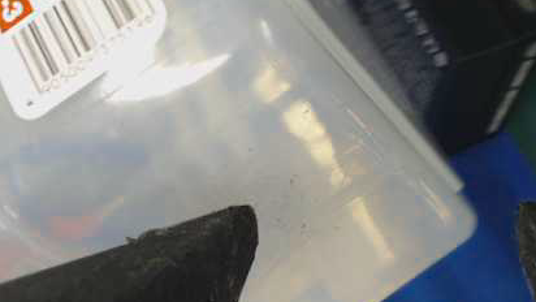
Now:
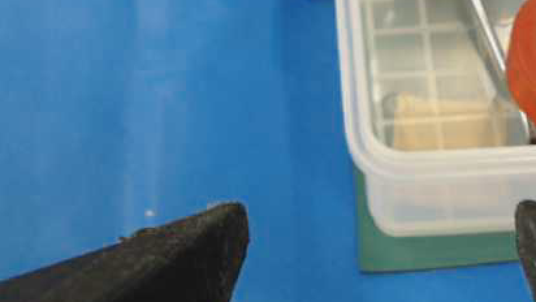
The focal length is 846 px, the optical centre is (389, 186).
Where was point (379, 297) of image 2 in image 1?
out of view
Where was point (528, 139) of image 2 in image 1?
out of view
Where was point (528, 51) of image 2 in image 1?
out of view
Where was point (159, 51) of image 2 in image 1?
out of view
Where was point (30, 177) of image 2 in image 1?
out of view
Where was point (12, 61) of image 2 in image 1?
out of view
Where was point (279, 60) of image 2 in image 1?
out of view
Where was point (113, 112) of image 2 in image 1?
out of view
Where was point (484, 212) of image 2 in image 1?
out of view
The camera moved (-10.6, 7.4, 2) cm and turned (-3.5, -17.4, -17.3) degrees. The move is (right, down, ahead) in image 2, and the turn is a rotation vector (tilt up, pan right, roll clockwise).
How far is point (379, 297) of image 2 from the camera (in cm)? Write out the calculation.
Same point in image 1: out of view, so can't triangulate
Depth by eye ~ 34.1 cm
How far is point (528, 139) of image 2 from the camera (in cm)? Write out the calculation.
Same point in image 1: out of view, so can't triangulate
Depth by eye ~ 36.1 cm
